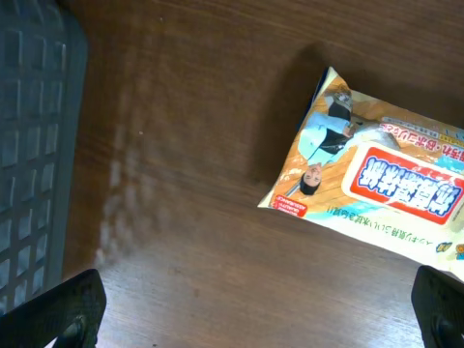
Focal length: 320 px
How much left-right adjustment before the fingers are lined up with the packet seen at column 416, row 185 in centimeters?
=> 12.4 cm to the right
depth from camera for the packet seen at column 416, row 185
In centimeters, please.
=> 25.0 cm
